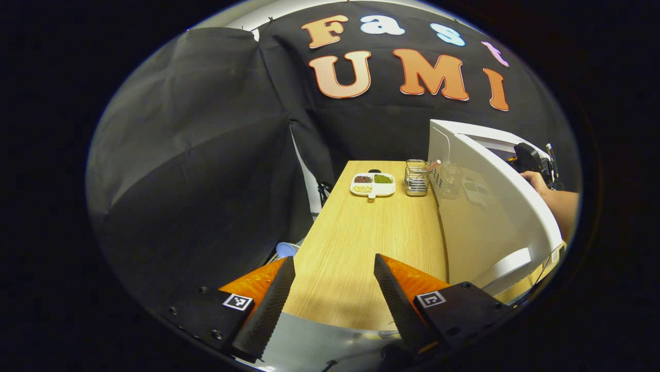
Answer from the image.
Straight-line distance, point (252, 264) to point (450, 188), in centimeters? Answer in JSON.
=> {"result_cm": 89.5}
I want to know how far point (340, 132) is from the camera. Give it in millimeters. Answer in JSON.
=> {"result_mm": 873}
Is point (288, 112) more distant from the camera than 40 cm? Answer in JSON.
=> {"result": true}
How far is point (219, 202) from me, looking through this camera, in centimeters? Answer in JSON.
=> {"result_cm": 51.2}
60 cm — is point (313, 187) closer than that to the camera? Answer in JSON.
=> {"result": false}
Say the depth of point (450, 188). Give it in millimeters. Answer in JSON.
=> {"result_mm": 331}
